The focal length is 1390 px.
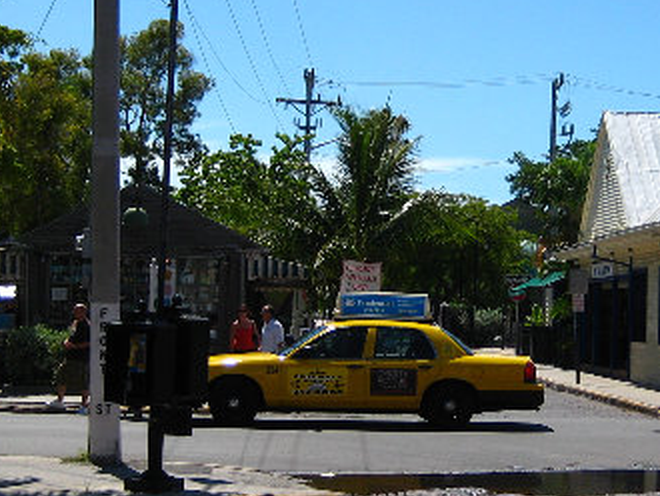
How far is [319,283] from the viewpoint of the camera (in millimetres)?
36229

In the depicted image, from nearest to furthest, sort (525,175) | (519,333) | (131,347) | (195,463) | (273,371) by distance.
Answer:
(131,347) → (195,463) → (273,371) → (519,333) → (525,175)

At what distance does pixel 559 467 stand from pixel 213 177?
36.9m

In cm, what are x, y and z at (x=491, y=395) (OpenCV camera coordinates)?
(229, 210, 1963)

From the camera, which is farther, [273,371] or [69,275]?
[69,275]

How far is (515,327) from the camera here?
4871 centimetres

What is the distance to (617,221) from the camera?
3465cm

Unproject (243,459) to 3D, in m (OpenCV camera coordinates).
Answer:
(-0.95, 2.33, 15.49)

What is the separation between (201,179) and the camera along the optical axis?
5144cm

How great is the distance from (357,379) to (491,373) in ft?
6.25

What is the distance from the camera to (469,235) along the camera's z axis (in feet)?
134

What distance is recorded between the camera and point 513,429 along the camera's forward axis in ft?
64.7

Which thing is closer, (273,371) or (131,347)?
(131,347)

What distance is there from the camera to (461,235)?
132 ft

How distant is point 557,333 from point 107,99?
29296 mm

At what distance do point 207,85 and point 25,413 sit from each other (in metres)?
33.7

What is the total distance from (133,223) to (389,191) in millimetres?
8972

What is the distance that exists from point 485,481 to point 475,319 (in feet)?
121

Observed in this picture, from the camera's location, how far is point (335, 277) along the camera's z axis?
3525 cm

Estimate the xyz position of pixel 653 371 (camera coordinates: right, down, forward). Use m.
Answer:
(7.33, 2.80, 30.98)

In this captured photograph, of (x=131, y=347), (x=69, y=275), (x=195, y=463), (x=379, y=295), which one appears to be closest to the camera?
(x=131, y=347)

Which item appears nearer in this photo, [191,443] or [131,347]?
[131,347]

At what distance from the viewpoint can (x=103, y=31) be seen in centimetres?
1347
